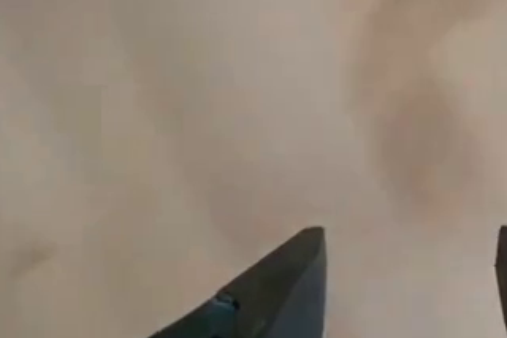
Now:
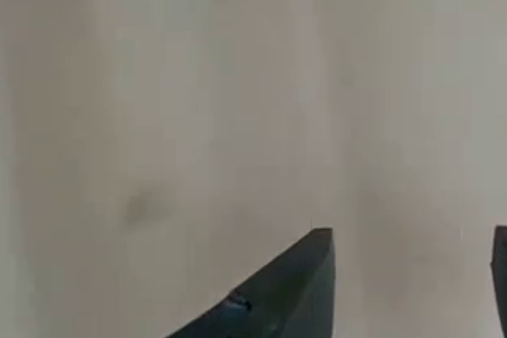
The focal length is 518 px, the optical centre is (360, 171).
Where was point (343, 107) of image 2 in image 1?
[163, 128]
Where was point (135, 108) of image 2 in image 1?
out of view
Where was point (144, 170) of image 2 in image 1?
[20, 230]
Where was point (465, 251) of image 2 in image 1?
[298, 216]
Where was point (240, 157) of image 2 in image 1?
[93, 196]
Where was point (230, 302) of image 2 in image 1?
on the gripper
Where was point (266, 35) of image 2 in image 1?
[82, 88]
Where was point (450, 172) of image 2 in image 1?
[267, 154]
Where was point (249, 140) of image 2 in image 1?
[96, 179]
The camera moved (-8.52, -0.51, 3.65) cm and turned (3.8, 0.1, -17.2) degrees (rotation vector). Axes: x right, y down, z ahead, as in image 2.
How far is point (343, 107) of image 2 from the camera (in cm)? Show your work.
In image 1: (163, 128)
Lens distortion: small
Without the rotation = (163, 128) rotated by (-3.8, -0.1, 17.2) degrees = (180, 106)
Parallax in x = 180 − 343 = -163 px
Pixels from centre = 180 − 360 = -180 px
Depth = (focal length × move right − pixels from centre × move ahead) ÷ parallax = (518 × (-8.52) − (-180) × 3.65) ÷ (-163) = (-4413.36 − (-657)) ÷ (-163) = -3756.36 ÷ (-163) = 23.0 cm
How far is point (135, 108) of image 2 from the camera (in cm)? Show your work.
In image 1: out of view, so can't triangulate
Depth by eye ≈ 22.7 cm
